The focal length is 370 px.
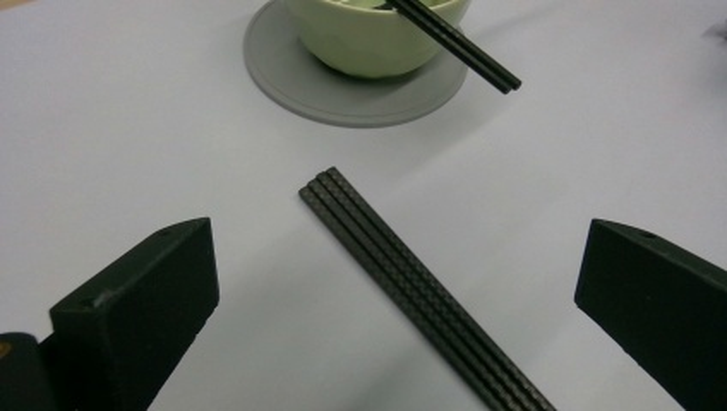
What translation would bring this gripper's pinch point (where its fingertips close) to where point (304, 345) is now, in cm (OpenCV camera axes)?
(-3.6, 5.4, 5.0)

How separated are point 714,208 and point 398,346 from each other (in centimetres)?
20.7

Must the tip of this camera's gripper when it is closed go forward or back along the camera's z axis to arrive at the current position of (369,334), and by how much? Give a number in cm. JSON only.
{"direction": "forward", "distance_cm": 5.4}

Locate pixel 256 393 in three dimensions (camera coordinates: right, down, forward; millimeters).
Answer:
(-45, 78, 153)

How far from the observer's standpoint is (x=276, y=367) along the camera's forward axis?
0.521ft

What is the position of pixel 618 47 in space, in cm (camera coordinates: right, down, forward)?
(20.1, -12.6, 29.2)

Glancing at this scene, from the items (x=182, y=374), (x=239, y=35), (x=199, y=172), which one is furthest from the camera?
(x=239, y=35)

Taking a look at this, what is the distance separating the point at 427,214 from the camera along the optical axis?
202mm

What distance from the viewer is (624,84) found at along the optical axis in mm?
269

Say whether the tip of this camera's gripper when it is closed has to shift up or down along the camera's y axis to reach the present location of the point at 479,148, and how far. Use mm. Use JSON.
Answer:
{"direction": "up", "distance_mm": 43}

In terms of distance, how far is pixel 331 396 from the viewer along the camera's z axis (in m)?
0.155

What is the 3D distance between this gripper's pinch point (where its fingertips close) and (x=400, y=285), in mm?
70

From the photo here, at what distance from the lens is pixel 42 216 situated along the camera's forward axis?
187 millimetres

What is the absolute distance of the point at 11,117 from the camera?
0.218 metres

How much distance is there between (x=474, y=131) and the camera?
0.235 m

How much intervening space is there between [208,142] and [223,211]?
0.049 metres

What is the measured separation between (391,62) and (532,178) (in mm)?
106

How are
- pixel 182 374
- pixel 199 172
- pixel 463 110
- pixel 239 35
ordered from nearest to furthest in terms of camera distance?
pixel 182 374 < pixel 199 172 < pixel 463 110 < pixel 239 35

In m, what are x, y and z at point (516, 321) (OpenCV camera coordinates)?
(0.073, 0.055, 0.176)

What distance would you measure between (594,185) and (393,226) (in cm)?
12.6

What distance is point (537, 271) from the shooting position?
0.189 m

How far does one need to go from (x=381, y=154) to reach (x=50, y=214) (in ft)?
0.578

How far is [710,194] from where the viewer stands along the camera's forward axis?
0.223 meters

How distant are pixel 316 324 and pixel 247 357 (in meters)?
0.032

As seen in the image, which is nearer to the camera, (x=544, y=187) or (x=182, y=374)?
(x=182, y=374)

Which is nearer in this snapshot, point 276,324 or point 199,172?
point 276,324

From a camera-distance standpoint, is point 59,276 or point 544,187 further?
point 544,187
